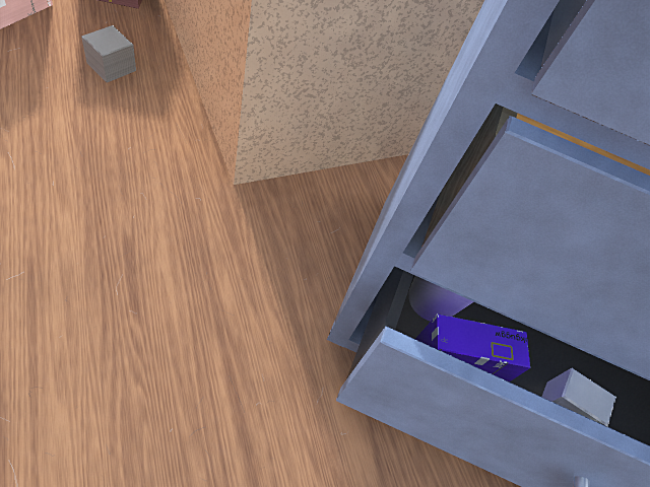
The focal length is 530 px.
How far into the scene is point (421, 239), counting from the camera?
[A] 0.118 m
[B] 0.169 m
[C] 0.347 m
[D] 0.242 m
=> [C] 0.347 m
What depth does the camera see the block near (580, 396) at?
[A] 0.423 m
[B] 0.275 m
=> [A] 0.423 m
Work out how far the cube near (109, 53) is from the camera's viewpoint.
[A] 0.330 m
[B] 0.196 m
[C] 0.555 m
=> [C] 0.555 m
